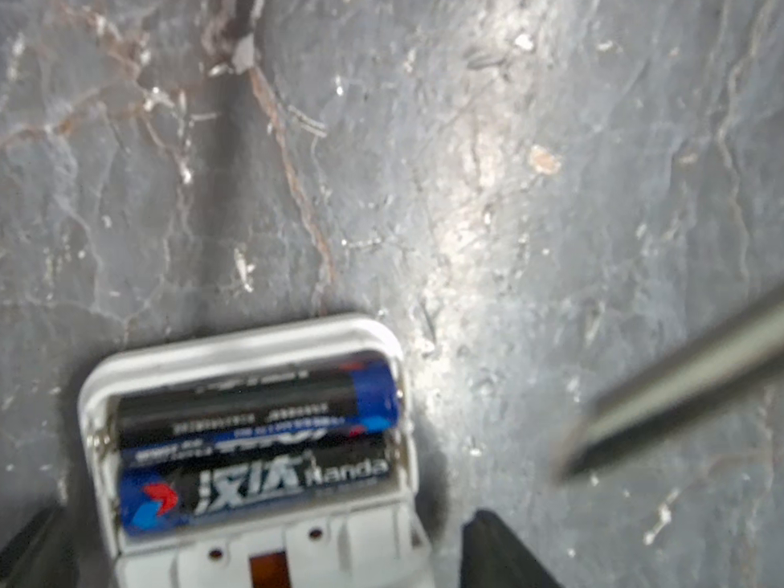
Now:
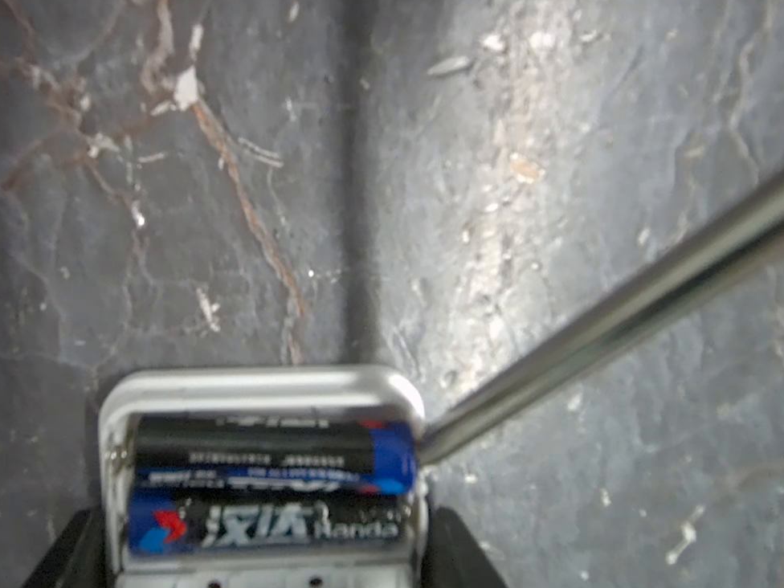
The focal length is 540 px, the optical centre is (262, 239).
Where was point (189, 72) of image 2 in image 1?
[247, 39]
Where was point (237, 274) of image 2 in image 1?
[275, 237]
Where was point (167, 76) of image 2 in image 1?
[227, 40]
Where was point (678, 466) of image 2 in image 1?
[659, 449]
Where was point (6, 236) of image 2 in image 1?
[52, 180]
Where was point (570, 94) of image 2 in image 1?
[586, 96]
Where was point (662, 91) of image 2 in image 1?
[663, 102]
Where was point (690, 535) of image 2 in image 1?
[666, 516]
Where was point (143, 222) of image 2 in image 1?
[189, 178]
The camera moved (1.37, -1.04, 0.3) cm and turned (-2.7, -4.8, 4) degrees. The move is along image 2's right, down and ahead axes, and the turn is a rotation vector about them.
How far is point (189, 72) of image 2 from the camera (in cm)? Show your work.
Match in image 1: (247, 39)
Lens distortion: small, but non-square pixels can throw off triangulation
Estimated depth ≈ 8.2 cm
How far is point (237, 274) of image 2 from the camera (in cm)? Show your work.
Match in image 1: (275, 237)
Lens distortion: small
Corrected for the turn = (275, 237) rotated by (2.7, 4.8, -4) degrees = (319, 209)
Shift in x = 319 - 237 = 82 px
Pixels from centre = 319 - 262 = 57 px
Depth = (focal length × move right - pixels from centre × move ahead) / shift = (540 × 1.37 - 57 × 0.3) / 82 = (739.8 - 17.1) / 82 = 722.7 / 82 = 8.8 cm
